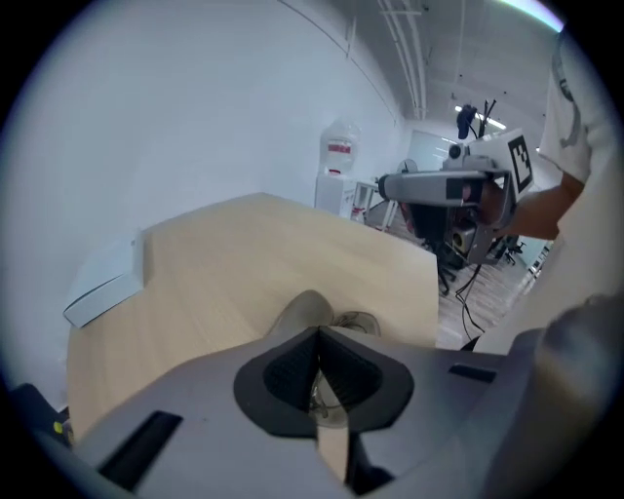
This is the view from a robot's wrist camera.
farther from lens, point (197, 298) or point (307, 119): Point (307, 119)
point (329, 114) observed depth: 1.006 m
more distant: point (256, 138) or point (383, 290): Point (256, 138)
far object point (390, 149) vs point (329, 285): Point (390, 149)
